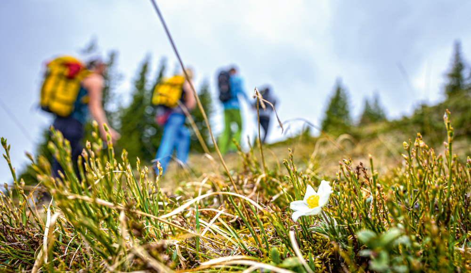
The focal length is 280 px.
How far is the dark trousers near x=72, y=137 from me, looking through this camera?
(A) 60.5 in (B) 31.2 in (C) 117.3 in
(C)
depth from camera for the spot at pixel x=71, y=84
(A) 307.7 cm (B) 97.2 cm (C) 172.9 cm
(A)
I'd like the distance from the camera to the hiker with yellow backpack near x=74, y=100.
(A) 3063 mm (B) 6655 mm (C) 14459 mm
(A)
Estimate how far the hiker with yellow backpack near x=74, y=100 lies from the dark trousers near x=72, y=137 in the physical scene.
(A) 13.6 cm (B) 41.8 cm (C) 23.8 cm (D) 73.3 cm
(B)
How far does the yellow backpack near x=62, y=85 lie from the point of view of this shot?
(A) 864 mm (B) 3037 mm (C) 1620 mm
(B)
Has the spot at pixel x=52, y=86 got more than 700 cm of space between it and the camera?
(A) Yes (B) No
(B)
